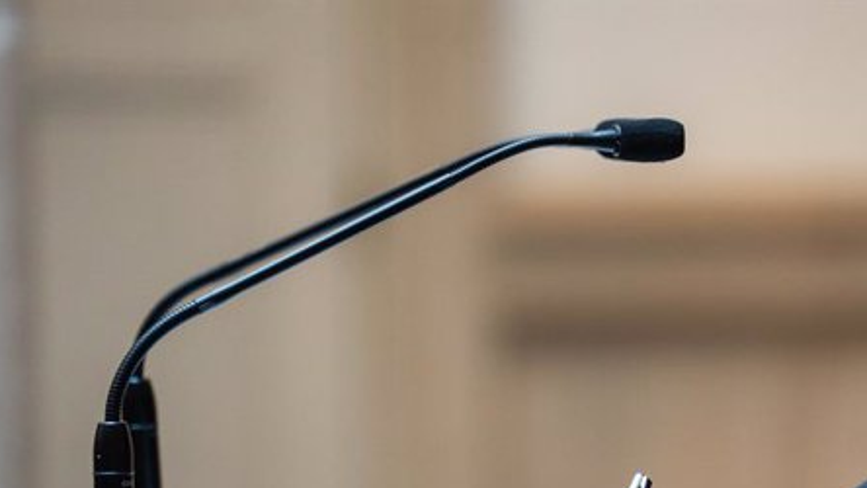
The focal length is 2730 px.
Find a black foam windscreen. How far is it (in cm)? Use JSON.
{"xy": [645, 139], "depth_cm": 162.4}
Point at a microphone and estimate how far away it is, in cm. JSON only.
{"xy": [245, 278], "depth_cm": 152.0}
